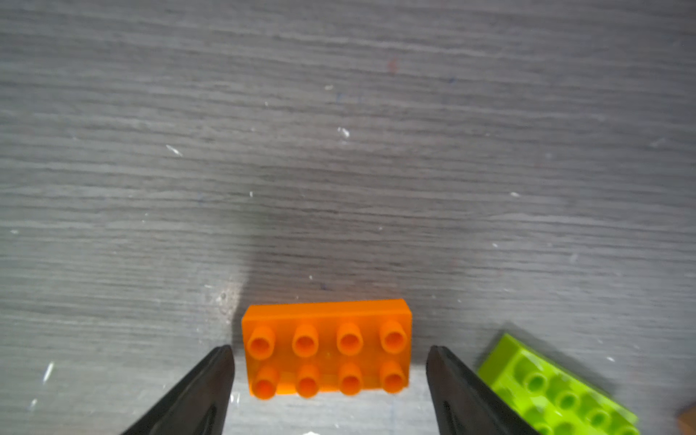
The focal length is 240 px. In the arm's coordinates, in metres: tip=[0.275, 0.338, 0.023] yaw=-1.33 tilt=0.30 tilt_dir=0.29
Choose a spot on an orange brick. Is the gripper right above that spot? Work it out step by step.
Orange brick: pixel (327, 352)
Spot straight below the gripper: (339, 357)
Error right in the image ≈ -0.004 m
Error up in the image ≈ 0.005 m
Image right, in the arm's axes = (cos(yaw), sin(yaw)) = (cos(-1.33), sin(-1.33)) = (0.238, -0.971)
Image up, in the arm's axes = (-sin(yaw), cos(yaw)) = (0.971, 0.238)
Move = error right × image right + error up × image up = -0.004 × (0.238, -0.971) + 0.005 × (0.971, 0.238) = (0.004, 0.005) m
Target = tip + move = (0.275, 0.338) + (0.004, 0.005) = (0.279, 0.343) m
Length of the move = √(0.004² + 0.005²) = 0.006 m
Lined up (within 0.02 m)? 0.006 < 0.02, so yes
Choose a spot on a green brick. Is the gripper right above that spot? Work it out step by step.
Green brick: pixel (558, 392)
Spot straight below the gripper: (339, 357)
Error right in the image ≈ 0.084 m
Error up in the image ≈ -0.010 m
Image right, in the arm's axes = (cos(yaw), sin(yaw)) = (cos(-1.33), sin(-1.33)) = (0.238, -0.971)
Image up, in the arm's axes = (-sin(yaw), cos(yaw)) = (0.971, 0.238)
Move = error right × image right + error up × image up = 0.084 × (0.238, -0.971) + (-0.010) × (0.971, 0.238) = (0.010, -0.084) m
Target = tip + move = (0.275, 0.338) + (0.010, -0.084) = (0.285, 0.254) m
Length of the move = √(0.010² + (-0.084)²) = 0.085 m
Lined up (within 0.02 m)? 0.085 ≥ 0.02, so no
